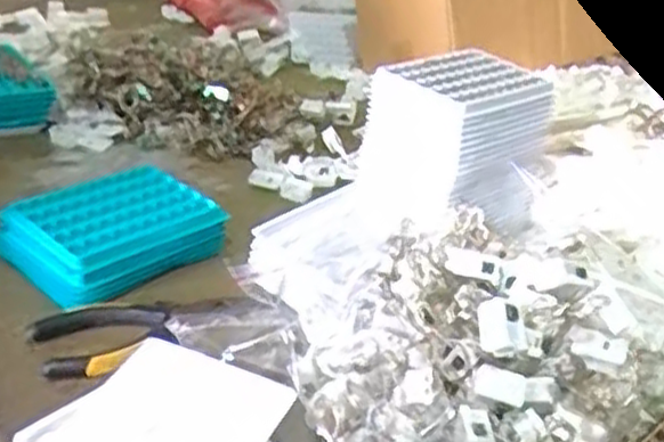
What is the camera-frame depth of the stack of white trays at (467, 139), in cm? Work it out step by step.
Edge pixels: (362, 139), (545, 139)
Physical span across the view ~ 14.7 cm
Apparent span = 545 - 362 = 183 px
Focal length ~ 810 px
Distance from the camera = focal length * physical span / apparent span = 810 * 14.7 / 183 = 65.1 cm
